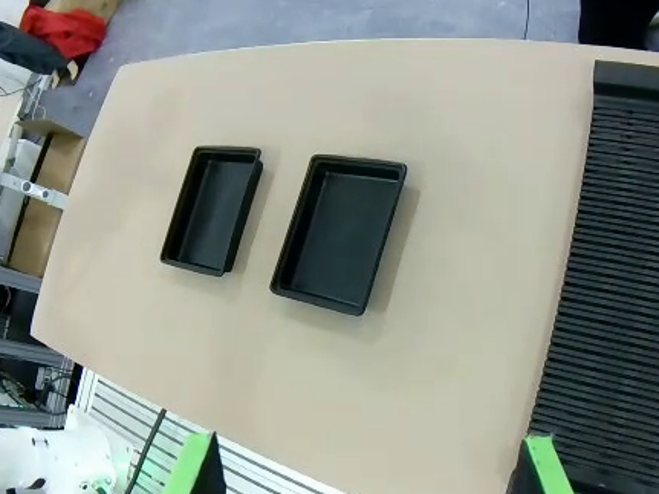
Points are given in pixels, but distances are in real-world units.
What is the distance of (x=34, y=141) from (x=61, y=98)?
2.434 feet

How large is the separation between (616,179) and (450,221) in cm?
19.9

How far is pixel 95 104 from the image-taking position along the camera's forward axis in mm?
2748

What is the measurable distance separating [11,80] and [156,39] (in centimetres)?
131.3

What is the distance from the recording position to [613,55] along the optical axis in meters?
0.578

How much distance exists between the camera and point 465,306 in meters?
0.591

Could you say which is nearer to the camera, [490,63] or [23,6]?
[490,63]

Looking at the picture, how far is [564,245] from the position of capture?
0.553m

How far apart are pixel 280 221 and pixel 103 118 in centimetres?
56.5

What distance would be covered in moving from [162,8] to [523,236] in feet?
8.922

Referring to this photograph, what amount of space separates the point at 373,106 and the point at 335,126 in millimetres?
61

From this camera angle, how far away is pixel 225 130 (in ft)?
2.817

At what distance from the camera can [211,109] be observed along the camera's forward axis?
892 millimetres

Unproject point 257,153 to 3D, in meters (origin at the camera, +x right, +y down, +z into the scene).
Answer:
(-0.103, -0.133, 0.767)

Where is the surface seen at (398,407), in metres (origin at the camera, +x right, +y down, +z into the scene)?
(0.077, 0.181, 0.595)

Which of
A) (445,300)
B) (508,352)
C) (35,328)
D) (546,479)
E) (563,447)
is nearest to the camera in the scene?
(546,479)

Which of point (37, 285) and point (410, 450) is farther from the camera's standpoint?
point (37, 285)

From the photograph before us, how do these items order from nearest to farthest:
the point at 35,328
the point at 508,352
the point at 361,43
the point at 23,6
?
1. the point at 508,352
2. the point at 361,43
3. the point at 35,328
4. the point at 23,6

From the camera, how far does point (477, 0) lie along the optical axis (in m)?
1.727

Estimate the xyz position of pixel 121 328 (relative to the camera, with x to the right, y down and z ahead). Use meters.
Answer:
(-0.348, 0.130, 0.860)

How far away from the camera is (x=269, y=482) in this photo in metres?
0.792

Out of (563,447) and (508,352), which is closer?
(563,447)

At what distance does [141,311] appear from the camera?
0.844m
